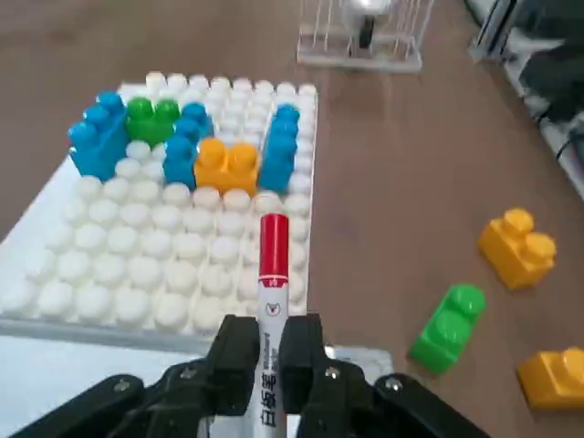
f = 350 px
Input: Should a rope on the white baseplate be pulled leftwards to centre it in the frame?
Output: no
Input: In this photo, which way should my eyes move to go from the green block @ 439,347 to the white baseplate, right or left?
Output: left
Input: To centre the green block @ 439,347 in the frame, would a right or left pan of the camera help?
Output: right
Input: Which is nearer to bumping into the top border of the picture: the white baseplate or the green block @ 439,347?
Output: the white baseplate
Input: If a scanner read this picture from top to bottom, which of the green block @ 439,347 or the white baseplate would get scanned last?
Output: the green block
